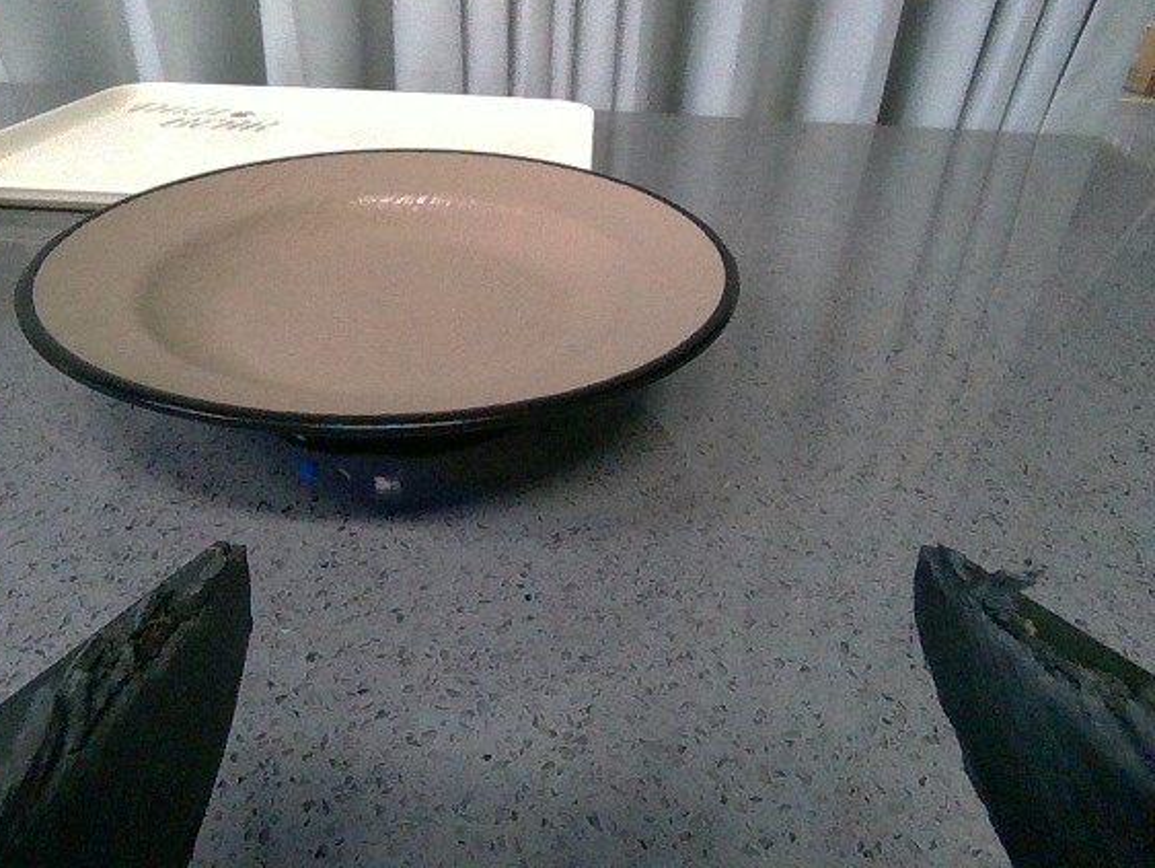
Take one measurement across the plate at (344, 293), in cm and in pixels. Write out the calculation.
Actual span ≈ 20.4 cm
Opposite edges: (17, 295), (736, 295)
Span in pixels = 736 - 17 = 719 px
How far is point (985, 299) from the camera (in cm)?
36.7
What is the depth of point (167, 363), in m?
0.21
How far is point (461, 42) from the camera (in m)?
0.67
